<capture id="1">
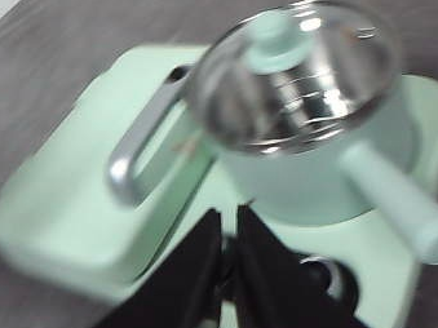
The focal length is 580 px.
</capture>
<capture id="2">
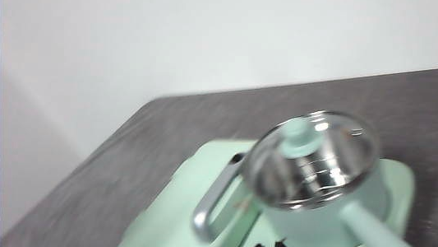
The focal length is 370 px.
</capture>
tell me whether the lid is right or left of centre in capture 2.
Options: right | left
right
